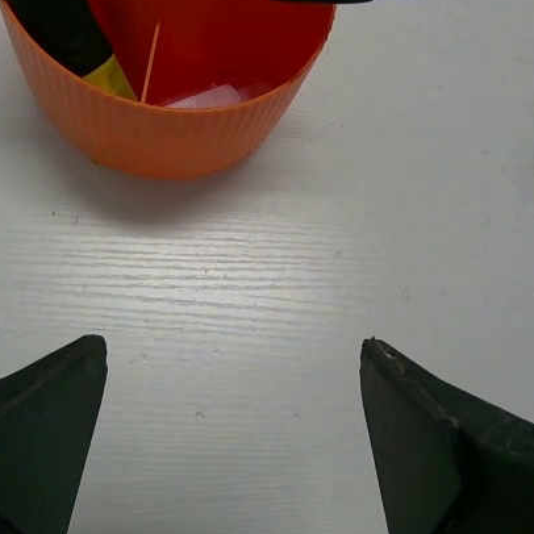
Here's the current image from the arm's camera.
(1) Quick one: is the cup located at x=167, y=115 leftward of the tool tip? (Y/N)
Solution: Y
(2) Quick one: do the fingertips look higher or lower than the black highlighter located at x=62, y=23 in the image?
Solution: In the image, the fingertips appear lower than the black highlighter located at x=62, y=23.
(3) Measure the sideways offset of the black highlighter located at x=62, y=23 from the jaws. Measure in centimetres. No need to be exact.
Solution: From here, 7 cm to the left.
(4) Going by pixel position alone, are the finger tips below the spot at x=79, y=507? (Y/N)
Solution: N.
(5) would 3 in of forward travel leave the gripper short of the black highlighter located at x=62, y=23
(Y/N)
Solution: Y
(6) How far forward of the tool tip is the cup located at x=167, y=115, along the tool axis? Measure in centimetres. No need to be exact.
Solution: Estimated 10 cm.
